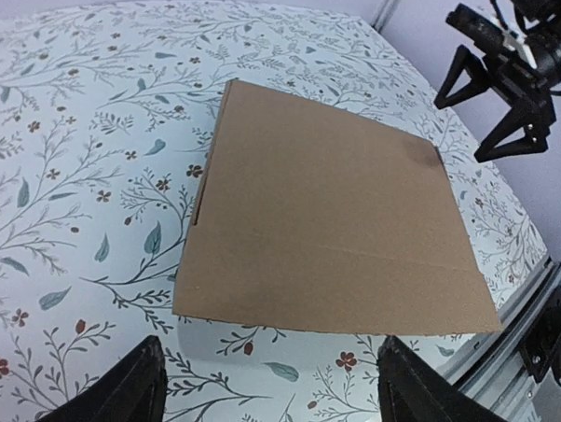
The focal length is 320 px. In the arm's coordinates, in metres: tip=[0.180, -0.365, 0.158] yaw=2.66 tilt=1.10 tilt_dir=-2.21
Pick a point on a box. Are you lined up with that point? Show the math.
Box: pixel (326, 228)
Where the gripper would land if lowered vertically: (214, 378)
Offset right in the image ≈ 0.063 m
Offset up in the image ≈ 0.100 m
Image right, in the arm's axes = (cos(yaw), sin(yaw)) = (cos(2.66), sin(2.66)) = (-0.886, 0.463)
Image up, in the arm's axes = (-sin(yaw), cos(yaw)) = (-0.463, -0.886)
Move = offset right × image right + offset up × image up = 0.063 × (-0.886, 0.463) + 0.100 × (-0.463, -0.886) = (-0.102, -0.059) m
New position = tip + move = (0.180, -0.365) + (-0.102, -0.059) = (0.078, -0.424) m
Length of the move = √((-0.102)² + (-0.059)²) = 0.118 m
Lined up (within 0.02 m)? 0.118 ≥ 0.02, so no
